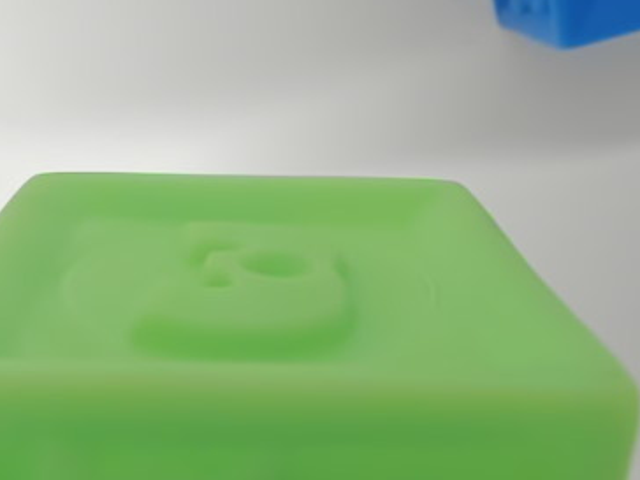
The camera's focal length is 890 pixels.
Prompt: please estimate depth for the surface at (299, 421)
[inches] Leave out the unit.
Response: 2.9

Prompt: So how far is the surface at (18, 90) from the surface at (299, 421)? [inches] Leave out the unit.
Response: 7.1

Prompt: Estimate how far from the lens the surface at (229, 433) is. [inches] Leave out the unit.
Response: 2.9

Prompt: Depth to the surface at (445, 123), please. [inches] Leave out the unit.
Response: 9.3

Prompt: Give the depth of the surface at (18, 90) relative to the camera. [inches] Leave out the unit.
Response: 8.9

